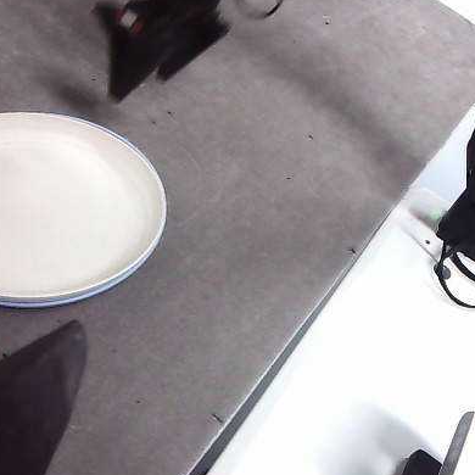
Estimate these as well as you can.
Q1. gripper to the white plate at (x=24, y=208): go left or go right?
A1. Left.

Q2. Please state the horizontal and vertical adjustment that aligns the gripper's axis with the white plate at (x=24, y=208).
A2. Left: 0.229 m, then down: 0.101 m.

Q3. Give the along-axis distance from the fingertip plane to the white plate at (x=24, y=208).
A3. 0.336 m.

